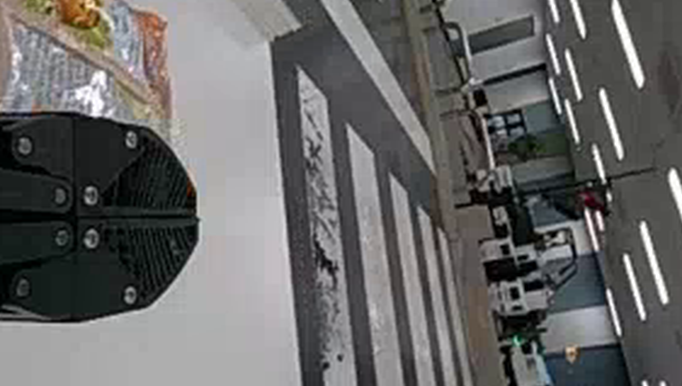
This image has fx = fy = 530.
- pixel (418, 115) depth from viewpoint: 675cm
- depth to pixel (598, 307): 1366cm
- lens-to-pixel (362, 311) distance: 303cm
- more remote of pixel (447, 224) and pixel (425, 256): pixel (447, 224)
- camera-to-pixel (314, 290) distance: 248cm
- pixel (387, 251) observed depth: 383cm
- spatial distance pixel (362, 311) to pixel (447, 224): 371cm
